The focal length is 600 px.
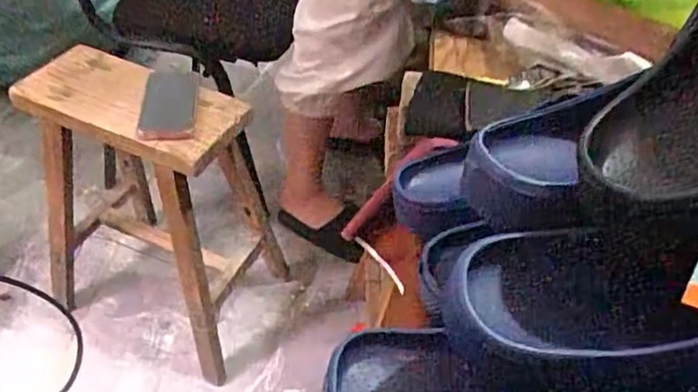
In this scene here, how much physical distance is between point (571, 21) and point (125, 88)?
660mm

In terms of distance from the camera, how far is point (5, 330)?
1.23 m

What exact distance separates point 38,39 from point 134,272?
2.564 ft

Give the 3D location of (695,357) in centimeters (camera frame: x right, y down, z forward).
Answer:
(18.5, 8.7, 33.5)

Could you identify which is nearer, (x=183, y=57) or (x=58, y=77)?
(x=58, y=77)

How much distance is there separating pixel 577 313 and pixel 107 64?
2.945ft

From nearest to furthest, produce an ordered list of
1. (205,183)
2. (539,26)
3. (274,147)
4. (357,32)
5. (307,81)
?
(539,26), (357,32), (307,81), (205,183), (274,147)

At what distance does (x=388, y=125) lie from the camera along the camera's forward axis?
868 millimetres

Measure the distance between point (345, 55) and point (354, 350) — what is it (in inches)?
30.79

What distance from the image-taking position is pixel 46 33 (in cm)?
164.8

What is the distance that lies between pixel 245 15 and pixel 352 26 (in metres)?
0.65

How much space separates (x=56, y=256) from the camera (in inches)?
44.94

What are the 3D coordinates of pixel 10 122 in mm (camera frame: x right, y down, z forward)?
(-970, -210, 1672)

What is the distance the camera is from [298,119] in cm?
177.5

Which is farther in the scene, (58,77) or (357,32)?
(357,32)

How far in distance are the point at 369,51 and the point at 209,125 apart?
0.36m

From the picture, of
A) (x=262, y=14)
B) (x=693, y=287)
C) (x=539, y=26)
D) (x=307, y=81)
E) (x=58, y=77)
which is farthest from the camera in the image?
(x=262, y=14)

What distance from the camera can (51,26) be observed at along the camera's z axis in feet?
5.39

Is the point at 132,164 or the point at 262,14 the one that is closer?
the point at 132,164

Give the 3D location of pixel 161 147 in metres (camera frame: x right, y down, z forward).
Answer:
(-0.275, -0.071, 0.864)

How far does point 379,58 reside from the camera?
3.827 ft

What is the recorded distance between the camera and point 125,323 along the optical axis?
126.6 cm

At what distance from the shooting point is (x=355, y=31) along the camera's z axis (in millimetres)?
1087
